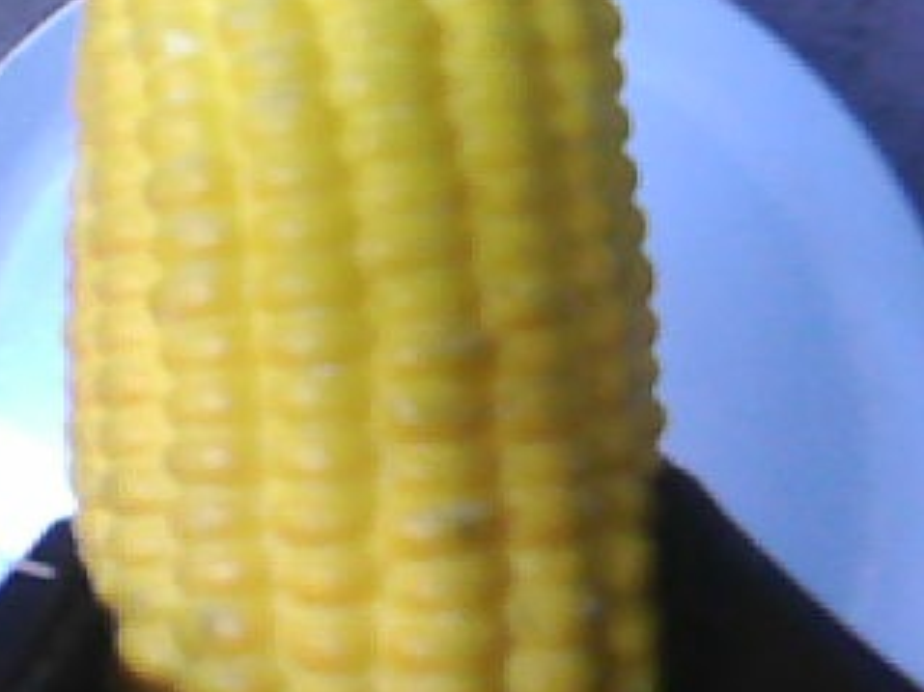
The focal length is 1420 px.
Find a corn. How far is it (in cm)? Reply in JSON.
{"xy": [366, 418], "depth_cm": 8.6}
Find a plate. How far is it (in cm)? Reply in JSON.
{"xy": [818, 383], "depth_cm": 23.6}
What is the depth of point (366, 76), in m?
0.090
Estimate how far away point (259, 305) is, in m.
0.088
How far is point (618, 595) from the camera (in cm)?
9.2
